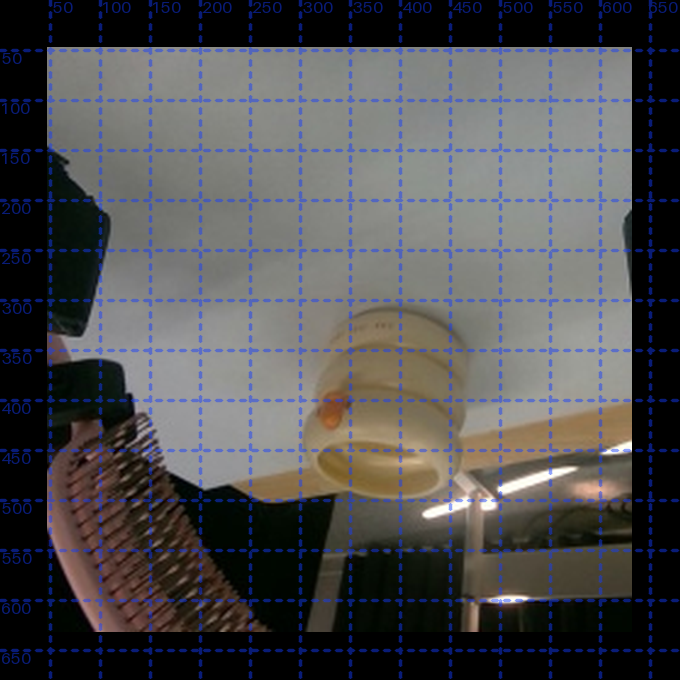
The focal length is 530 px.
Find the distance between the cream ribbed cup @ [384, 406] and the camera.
approximately 30.8 centimetres
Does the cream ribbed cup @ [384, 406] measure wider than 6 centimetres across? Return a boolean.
true
